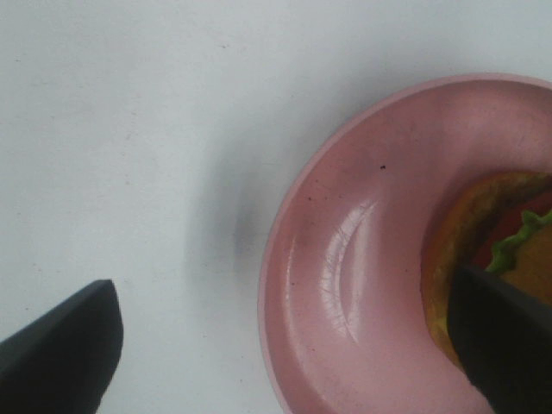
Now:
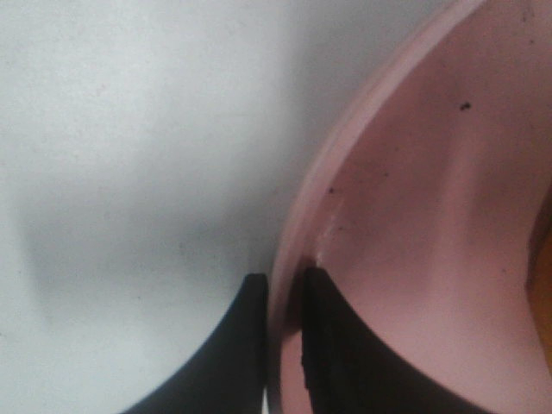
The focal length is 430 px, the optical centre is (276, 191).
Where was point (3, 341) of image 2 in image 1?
[137, 285]
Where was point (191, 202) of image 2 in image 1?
[247, 212]
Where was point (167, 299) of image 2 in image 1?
[228, 268]
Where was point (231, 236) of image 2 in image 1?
[265, 234]
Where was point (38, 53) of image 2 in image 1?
[190, 137]
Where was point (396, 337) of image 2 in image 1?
[356, 306]
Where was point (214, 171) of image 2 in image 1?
[260, 197]
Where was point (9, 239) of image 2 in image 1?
[156, 224]
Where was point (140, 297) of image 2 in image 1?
[214, 265]
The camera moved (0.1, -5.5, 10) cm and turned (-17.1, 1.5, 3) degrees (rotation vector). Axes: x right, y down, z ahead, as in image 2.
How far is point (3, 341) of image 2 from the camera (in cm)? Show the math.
Same point in image 1: (137, 285)
Lens distortion: small
Without the rotation = (137, 285) rotated by (17.1, -1.5, -3) degrees = (129, 163)
Parallax in y = 163 − 341 = -178 px
Pixels from centre = 163 − 191 = -28 px
Depth = (focal length × move down − pixels from centre × move ahead) / parallax = (430 × (-5.5) − (-28) × 10) / (-178) = (-2365 − (-280)) / (-178) = -2085 / (-178) = 11.7 cm
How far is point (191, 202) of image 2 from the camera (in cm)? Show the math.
Same point in image 1: (247, 212)
Lens distortion: small
Without the rotation = (247, 212) rotated by (17.1, -1.5, -3) degrees = (232, 83)
Parallax in y = 83 − 202 = -119 px
Pixels from centre = 83 − 191 = -108 px
Depth = (focal length × move down − pixels from centre × move ahead) / parallax = (430 × (-5.5) − (-108) × 10) / (-119) = (-2365 − (-1080)) / (-119) = -1285 / (-119) = 10.8 cm
